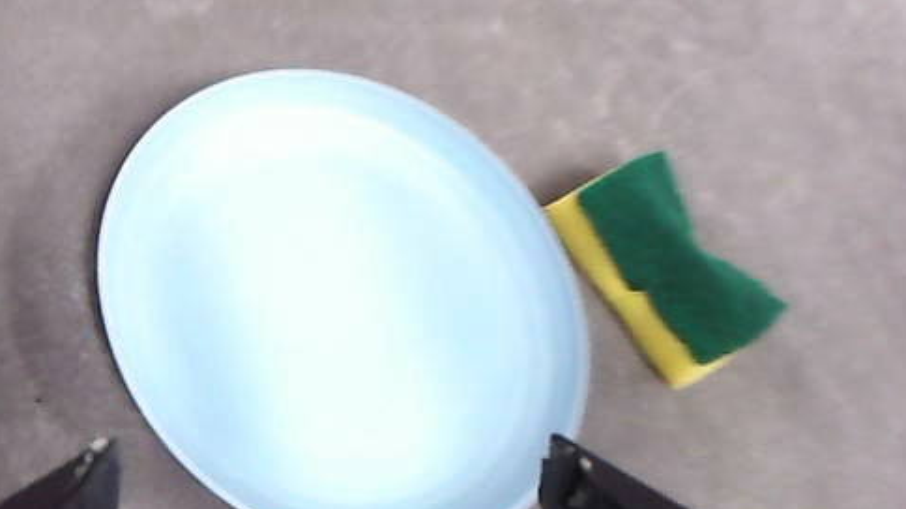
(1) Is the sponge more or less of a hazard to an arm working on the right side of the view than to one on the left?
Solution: more
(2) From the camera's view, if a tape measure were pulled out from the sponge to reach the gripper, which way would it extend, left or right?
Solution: left
